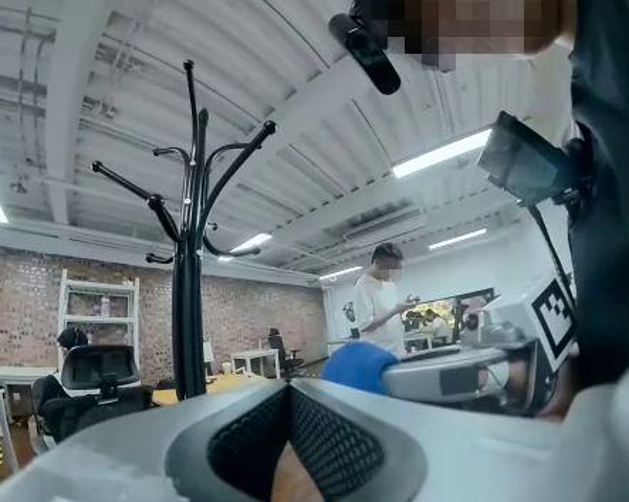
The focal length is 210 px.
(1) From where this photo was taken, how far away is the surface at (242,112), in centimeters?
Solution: 166.7 centimeters
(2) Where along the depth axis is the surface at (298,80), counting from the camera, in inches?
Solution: 59.4 inches
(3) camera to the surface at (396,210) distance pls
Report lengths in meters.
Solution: 3.817 meters
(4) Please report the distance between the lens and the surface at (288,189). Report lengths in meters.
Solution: 2.878 meters
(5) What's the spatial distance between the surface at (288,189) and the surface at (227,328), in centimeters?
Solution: 300.2 centimeters
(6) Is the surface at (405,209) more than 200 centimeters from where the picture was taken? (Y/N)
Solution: Y
